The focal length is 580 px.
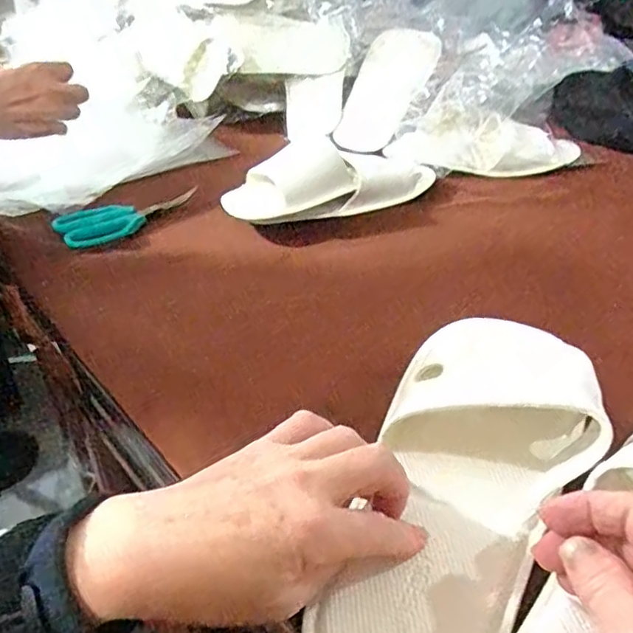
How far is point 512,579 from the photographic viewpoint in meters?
0.28

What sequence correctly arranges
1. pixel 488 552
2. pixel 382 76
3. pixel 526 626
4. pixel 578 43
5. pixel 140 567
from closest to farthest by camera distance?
pixel 140 567 < pixel 526 626 < pixel 488 552 < pixel 382 76 < pixel 578 43

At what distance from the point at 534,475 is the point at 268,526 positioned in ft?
0.56

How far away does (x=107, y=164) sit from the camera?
698 millimetres

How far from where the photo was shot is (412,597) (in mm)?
274

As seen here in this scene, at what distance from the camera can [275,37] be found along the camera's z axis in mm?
888

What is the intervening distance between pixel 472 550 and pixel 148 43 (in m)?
0.95

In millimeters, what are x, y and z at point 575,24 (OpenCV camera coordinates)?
(1066, -1200, 2404)

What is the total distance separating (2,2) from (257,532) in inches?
53.31

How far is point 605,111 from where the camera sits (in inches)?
33.03

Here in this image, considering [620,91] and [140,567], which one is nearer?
[140,567]

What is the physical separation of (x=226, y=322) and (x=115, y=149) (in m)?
0.24

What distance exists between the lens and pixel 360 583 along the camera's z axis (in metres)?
0.28

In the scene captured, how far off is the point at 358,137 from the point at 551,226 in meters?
0.31

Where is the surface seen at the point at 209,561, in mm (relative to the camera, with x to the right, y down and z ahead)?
(-43, 98, 233)

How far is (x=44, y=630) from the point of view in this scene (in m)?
0.24

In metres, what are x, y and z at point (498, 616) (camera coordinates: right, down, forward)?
(0.083, 0.137, 0.267)

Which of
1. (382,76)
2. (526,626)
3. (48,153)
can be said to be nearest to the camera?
(526,626)

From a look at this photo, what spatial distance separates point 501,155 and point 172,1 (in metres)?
0.59

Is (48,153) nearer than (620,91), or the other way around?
(48,153)

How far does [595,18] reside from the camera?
241.5 cm

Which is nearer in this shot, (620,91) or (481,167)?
(481,167)

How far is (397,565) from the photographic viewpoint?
28.4cm
